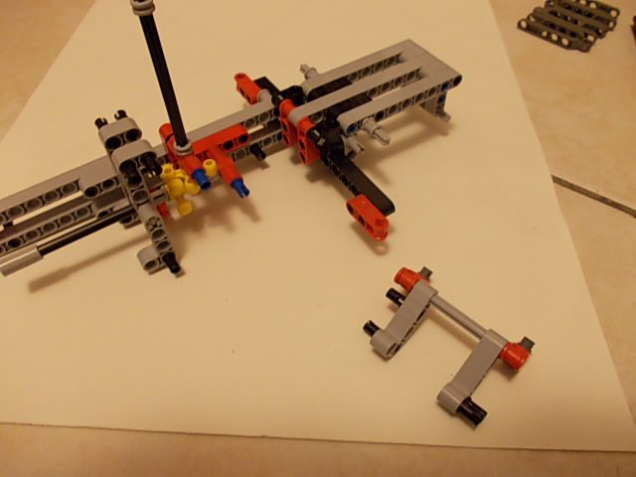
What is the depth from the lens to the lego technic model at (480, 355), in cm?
20.2
